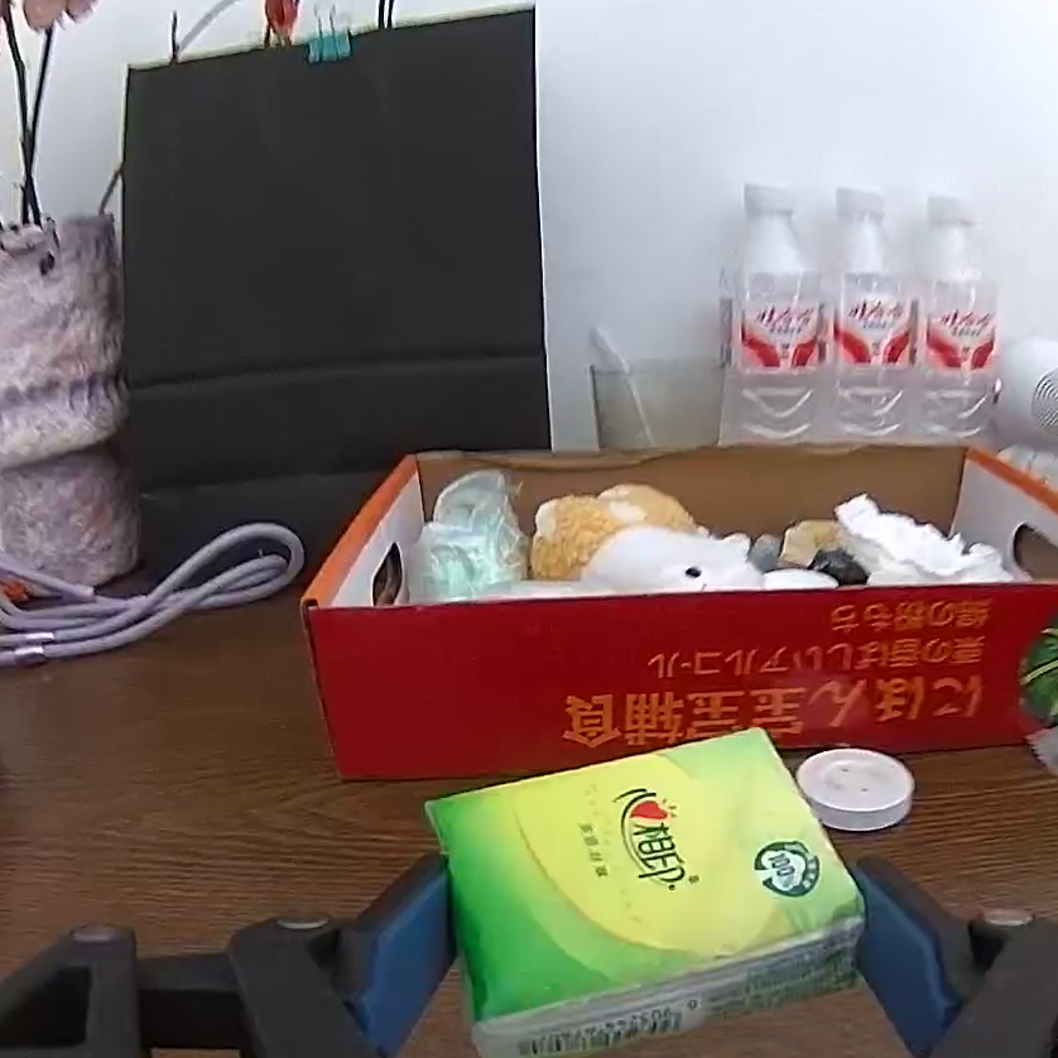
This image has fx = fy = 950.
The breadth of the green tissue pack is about 6.0cm.
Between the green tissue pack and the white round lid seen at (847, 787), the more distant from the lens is the white round lid.
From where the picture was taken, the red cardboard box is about 31.7cm away.
